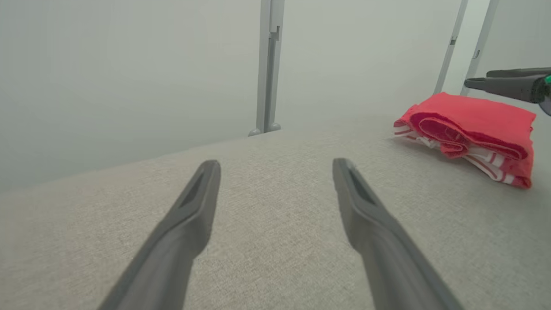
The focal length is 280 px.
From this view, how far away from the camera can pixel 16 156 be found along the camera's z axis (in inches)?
18.08

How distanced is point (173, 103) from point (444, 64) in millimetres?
1224

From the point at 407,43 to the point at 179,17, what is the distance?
84.6 centimetres

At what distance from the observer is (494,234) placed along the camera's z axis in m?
0.24

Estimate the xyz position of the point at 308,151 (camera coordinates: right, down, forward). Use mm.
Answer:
(42, -5, 357)

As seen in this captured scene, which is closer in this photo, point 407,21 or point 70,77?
point 70,77

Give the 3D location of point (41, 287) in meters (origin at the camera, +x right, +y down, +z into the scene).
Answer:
(-0.139, 0.079, 0.167)

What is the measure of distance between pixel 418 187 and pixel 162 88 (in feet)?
1.62

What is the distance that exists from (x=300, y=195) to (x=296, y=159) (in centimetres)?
7.8

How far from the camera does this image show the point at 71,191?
0.26 m

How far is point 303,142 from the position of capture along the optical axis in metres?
0.38

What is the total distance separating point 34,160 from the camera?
476mm

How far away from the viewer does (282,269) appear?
186 millimetres

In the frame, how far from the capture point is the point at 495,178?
32.7 centimetres

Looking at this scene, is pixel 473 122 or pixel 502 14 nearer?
pixel 473 122

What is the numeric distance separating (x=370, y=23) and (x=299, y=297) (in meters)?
0.91

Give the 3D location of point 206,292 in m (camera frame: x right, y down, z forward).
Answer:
(-0.041, 0.082, 0.170)

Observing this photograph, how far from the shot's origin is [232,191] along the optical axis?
263 millimetres

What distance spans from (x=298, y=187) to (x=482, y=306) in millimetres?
161

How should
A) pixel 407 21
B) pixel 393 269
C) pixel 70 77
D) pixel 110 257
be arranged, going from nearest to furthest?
pixel 393 269 → pixel 110 257 → pixel 70 77 → pixel 407 21

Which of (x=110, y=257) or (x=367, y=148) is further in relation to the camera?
(x=367, y=148)

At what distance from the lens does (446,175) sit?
32.8 cm

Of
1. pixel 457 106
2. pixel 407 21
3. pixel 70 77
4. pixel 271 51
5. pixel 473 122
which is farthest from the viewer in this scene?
pixel 407 21
